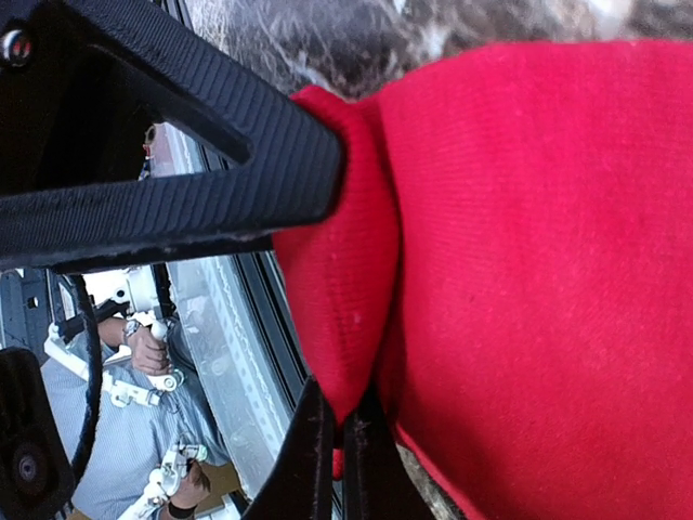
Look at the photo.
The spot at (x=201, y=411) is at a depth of 802 millimetres.
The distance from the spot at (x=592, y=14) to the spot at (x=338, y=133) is 43 millimetres.
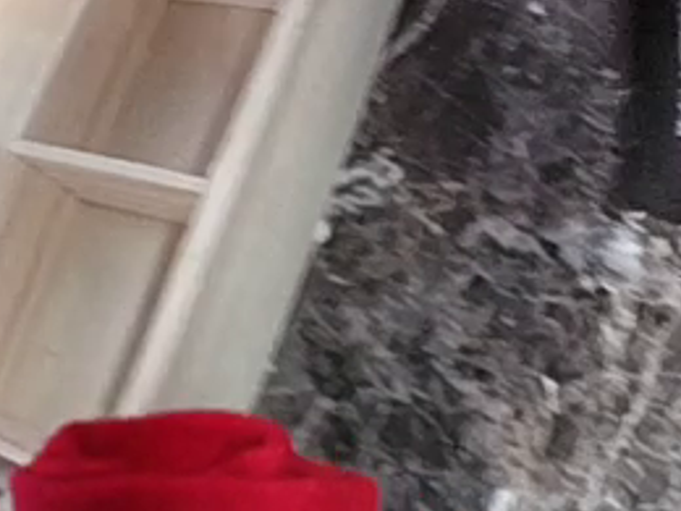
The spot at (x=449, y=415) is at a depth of 222 millimetres.
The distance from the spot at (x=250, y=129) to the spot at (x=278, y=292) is 50 millimetres.
